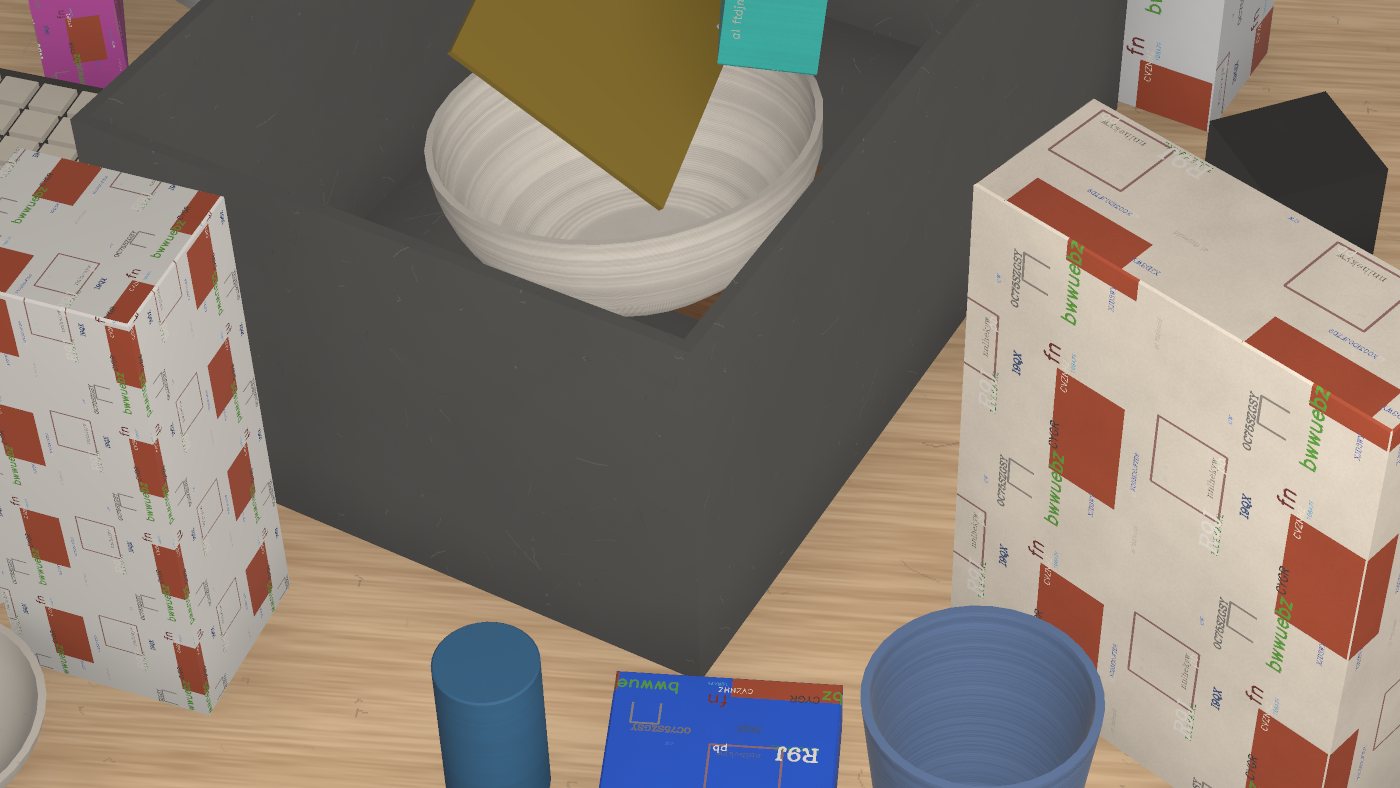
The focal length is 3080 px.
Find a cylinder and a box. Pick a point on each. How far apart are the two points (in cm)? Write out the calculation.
Cylinder: at (491, 708), depth ≈ 105.8 cm
Box: at (129, 434), depth ≈ 104.1 cm
Offset in the image plane ≈ 15.4 cm
Depth offset = 105.8 - 104.1 = 1.7 cm
Distance = √(offset in the image plane² + depth offset²) = √(15.4² + 1.7²) = 15.5 cm
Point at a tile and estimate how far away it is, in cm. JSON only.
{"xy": [603, 76], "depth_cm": 120.1}
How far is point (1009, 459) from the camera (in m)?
1.075
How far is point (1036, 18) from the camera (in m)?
1.236
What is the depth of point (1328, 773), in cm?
103.8
